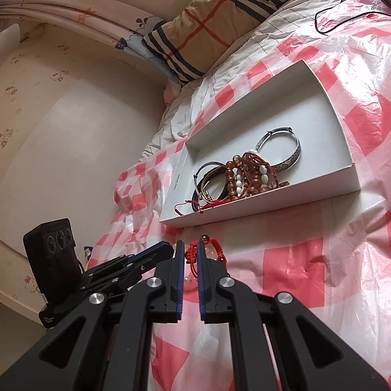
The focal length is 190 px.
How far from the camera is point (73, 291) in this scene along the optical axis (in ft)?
0.473

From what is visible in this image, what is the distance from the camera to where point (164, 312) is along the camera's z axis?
6.3cm

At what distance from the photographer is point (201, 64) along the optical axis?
730mm

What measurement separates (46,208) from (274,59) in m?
0.971

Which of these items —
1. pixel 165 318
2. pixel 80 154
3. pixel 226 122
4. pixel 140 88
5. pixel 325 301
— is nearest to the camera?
pixel 165 318

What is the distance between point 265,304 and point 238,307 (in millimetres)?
17

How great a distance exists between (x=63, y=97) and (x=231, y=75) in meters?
0.920

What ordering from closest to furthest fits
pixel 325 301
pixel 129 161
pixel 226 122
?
pixel 325 301 → pixel 226 122 → pixel 129 161

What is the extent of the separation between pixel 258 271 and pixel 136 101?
116.4cm

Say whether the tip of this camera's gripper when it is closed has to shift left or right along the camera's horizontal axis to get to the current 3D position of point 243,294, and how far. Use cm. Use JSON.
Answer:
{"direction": "right", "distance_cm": 2.2}

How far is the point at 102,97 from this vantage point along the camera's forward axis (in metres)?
0.883

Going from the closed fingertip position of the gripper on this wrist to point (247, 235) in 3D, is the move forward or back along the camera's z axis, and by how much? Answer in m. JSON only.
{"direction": "forward", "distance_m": 0.055}

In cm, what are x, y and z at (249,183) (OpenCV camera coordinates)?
(6.1, -1.4, 20.6)

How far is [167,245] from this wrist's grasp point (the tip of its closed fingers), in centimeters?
7.2

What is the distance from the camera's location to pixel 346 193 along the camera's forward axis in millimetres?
109

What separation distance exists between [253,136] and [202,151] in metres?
0.140

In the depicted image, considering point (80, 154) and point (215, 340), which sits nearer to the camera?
point (215, 340)

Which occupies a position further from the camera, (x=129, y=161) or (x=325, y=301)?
(x=129, y=161)

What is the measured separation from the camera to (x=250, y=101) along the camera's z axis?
0.250 m

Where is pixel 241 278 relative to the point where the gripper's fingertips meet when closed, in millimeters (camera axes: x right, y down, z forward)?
(46, 37, 30)

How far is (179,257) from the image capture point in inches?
3.98

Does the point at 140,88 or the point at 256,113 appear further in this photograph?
the point at 140,88

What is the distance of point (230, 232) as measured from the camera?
0.206 meters

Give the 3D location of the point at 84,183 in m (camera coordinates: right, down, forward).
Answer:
(-0.518, -0.060, 0.759)

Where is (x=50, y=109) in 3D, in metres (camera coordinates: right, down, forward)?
(-0.787, -0.483, 0.696)

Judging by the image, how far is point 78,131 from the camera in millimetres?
780

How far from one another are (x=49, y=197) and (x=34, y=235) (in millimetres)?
731
